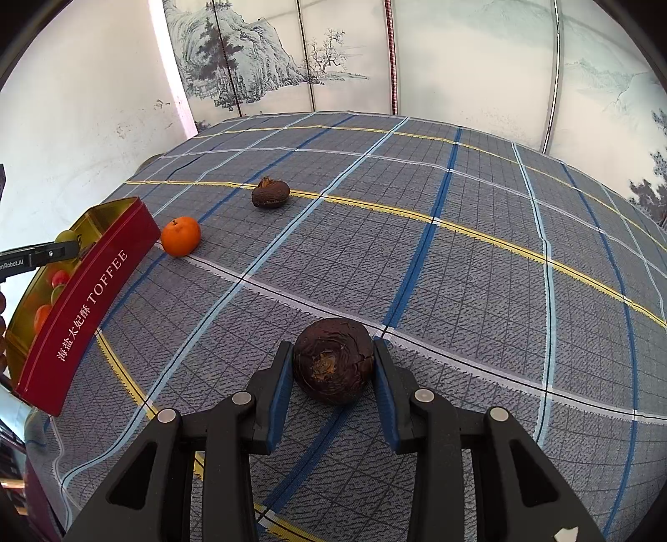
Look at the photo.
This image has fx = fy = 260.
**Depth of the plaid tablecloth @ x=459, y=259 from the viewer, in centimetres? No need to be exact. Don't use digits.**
Sixteen centimetres.

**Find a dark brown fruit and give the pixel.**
x=332, y=361

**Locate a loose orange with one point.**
x=180, y=236

